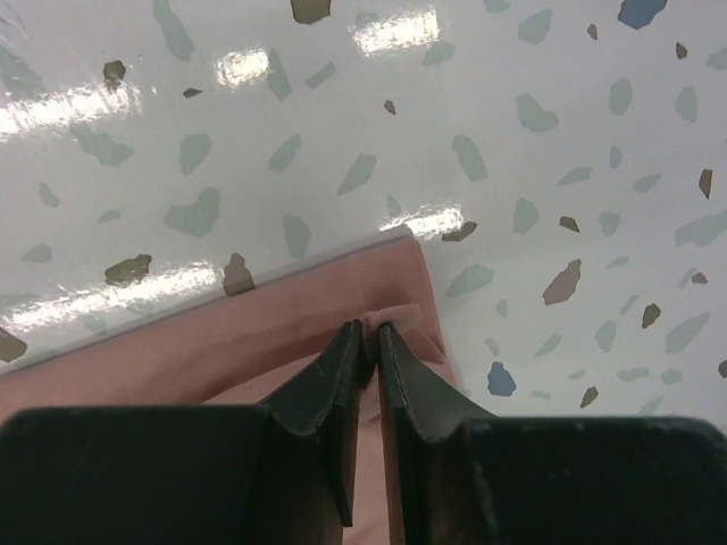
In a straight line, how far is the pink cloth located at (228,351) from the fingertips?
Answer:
58 mm
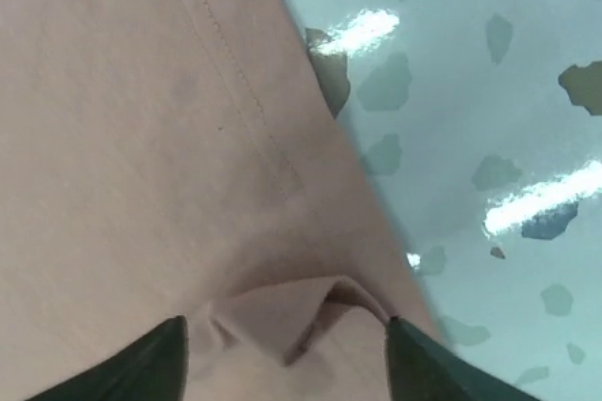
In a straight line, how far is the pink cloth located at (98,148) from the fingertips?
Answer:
92 mm
